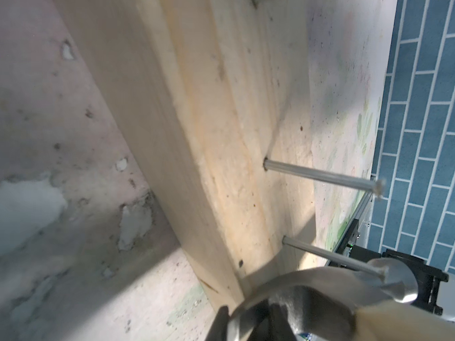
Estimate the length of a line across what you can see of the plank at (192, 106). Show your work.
True size ≈ 8.4 cm
Endpoints: (126, 141), (306, 47)
Apparent size = sqrt((306 - 126)^2 + (141 - 47)^2) = 203 px
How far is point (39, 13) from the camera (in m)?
0.06
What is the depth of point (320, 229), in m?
0.32
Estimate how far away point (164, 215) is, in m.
0.10
